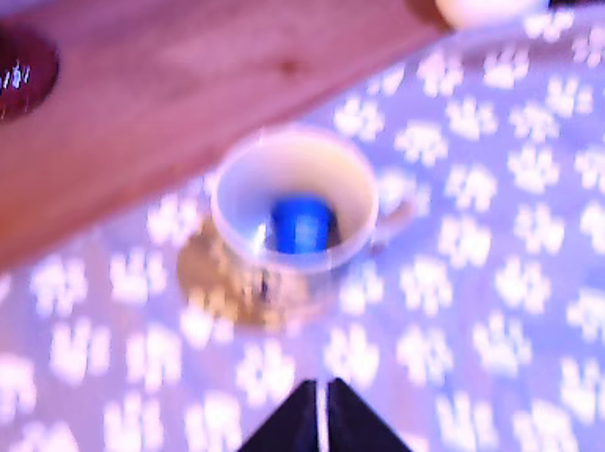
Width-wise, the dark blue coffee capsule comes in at 3 cm.
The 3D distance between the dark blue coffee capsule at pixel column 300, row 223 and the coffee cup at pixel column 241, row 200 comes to 3 cm.
